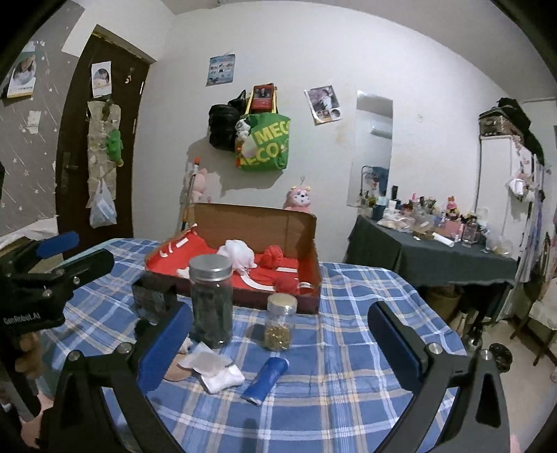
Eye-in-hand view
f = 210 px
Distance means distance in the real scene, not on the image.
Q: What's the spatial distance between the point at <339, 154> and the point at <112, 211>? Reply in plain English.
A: The Euclidean distance from the point at <339, 154> to the point at <112, 211> measures 1585 millimeters.
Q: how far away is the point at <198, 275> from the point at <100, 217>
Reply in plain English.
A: The distance of the point at <100, 217> from the point at <198, 275> is about 1352 millimeters.
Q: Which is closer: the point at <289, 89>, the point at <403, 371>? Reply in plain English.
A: Depth-wise, of the point at <289, 89> and the point at <403, 371>, the nearer is the point at <403, 371>.
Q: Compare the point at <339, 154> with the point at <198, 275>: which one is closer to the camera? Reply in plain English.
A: Between the point at <339, 154> and the point at <198, 275>, the one closer to the camera is the point at <198, 275>.
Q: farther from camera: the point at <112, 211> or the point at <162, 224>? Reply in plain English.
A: As for the point at <112, 211> and the point at <162, 224>, the farther away is the point at <162, 224>.
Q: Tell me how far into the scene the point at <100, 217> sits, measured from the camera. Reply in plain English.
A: The camera is separated from the point at <100, 217> by 1031 millimeters.
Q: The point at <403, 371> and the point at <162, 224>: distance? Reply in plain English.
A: A straight line from the point at <403, 371> to the point at <162, 224> would be 1794 millimeters long.
